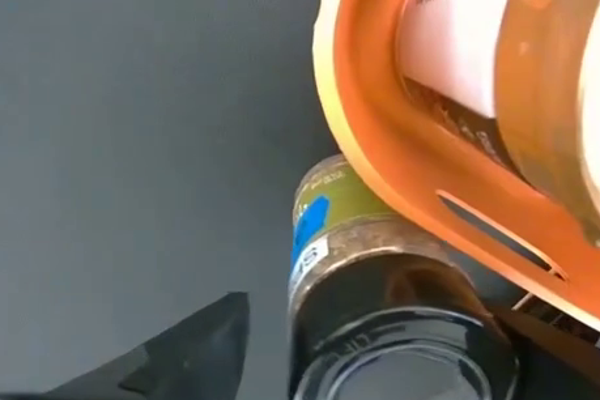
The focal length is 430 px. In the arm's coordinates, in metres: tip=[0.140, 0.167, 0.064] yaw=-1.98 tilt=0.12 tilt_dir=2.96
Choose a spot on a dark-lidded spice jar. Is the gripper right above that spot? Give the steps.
Dark-lidded spice jar: at (394, 353)
Where the gripper would land: (364, 310)
Gap right in the picture ~ 0.002 m
Gap up in the picture ~ 0.013 m (measured parallel to the ground, though from here the point appears below the landing spot)
Picture right, in the arm's axes = (cos(yaw), sin(yaw)) = (cos(-1.98), sin(-1.98)) = (-0.398, -0.917)
Picture up, in the arm's axes = (-sin(yaw), cos(yaw)) = (0.917, -0.398)
Move = gap right * picture right + gap up * picture up = 0.002 * (-0.398, -0.917) + 0.013 * (0.917, -0.398) = (0.011, -0.007) m
Goal = tip + move = (0.140, 0.167) + (0.011, -0.007) = (0.151, 0.160) m
Distance to move = sqrt(0.011**2 + (-0.007)**2) = 0.013 m
Lined up (within 0.02 m)? 0.013 < 0.02, so yes
